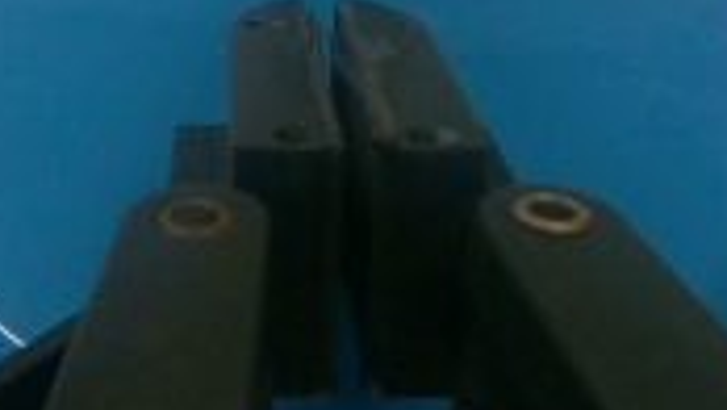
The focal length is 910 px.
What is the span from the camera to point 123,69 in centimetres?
12.6

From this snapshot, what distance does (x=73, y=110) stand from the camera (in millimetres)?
122

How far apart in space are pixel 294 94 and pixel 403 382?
0.093 ft

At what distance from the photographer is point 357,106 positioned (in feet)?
0.29

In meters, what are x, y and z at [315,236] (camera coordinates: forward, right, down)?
(0.081, -0.004, 0.003)

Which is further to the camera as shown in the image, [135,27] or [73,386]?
[135,27]

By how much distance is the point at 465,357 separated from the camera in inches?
3.24

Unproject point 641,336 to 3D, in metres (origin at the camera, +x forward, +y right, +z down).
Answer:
(0.064, 0.018, 0.008)

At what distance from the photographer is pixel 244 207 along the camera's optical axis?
0.249 feet

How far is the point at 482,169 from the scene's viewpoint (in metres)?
0.08

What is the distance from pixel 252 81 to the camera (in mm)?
89

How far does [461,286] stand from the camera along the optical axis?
0.08 m

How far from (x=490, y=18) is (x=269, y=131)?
0.06 metres

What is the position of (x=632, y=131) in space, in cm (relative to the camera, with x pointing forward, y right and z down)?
(12.5, 3.5, -1.0)

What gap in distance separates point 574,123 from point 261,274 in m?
0.07

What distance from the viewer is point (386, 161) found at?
79 mm

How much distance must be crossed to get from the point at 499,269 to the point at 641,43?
7.2 centimetres

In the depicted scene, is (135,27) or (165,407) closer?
(165,407)

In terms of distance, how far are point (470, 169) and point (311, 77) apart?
20 mm

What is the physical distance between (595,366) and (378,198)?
0.084 feet
